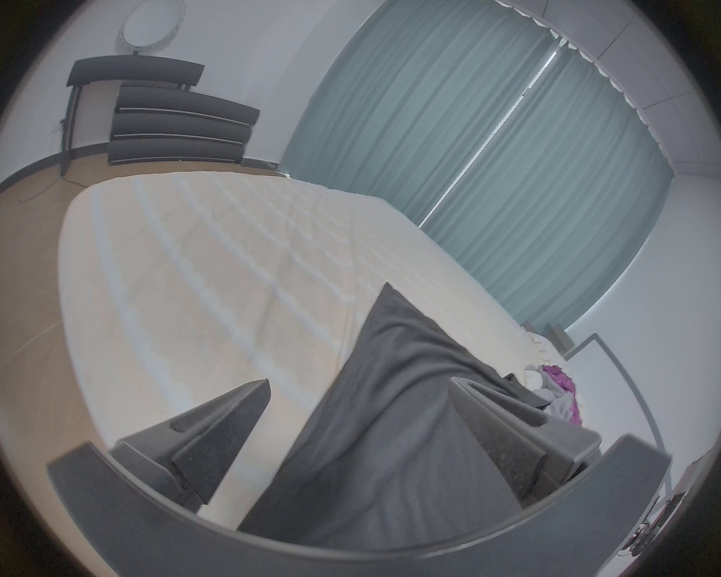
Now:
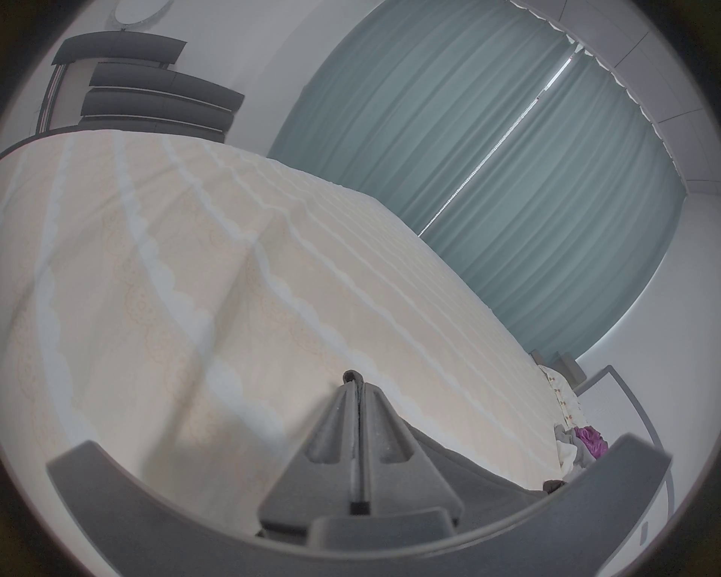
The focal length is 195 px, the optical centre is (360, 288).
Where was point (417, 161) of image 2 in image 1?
[416, 164]
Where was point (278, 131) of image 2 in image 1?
[290, 140]
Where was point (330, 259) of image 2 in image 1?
[373, 249]
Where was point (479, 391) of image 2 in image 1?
[449, 311]
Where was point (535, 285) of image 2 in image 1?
[523, 264]
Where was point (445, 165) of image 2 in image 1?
[440, 166]
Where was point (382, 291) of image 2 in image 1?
[396, 263]
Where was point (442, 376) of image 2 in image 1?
[425, 298]
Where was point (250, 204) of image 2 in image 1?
[334, 225]
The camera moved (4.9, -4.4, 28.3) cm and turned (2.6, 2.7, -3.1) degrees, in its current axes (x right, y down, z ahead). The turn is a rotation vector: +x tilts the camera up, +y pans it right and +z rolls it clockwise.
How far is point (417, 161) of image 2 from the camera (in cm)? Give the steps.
Match in image 1: (416, 164)
Lens distortion: too large to triangulate
Estimated depth ≈ 116.5 cm
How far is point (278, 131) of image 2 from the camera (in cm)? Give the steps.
Match in image 1: (290, 140)
Lens distortion: too large to triangulate
Estimated depth ≈ 151.6 cm
